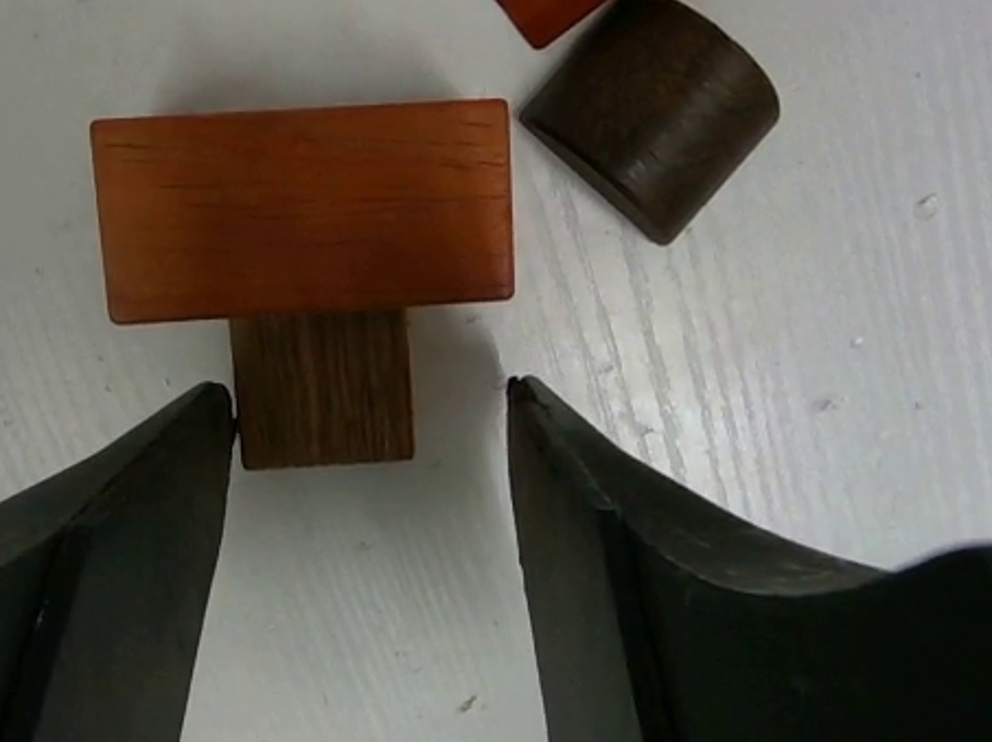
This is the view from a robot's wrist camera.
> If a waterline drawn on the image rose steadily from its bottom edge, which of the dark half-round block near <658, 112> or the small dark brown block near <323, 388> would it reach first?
the small dark brown block
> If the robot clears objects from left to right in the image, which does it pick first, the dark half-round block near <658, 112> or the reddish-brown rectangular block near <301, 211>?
the reddish-brown rectangular block
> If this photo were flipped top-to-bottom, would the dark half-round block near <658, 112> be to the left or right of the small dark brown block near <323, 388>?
right
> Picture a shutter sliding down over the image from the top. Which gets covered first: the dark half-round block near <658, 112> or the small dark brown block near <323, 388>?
the dark half-round block
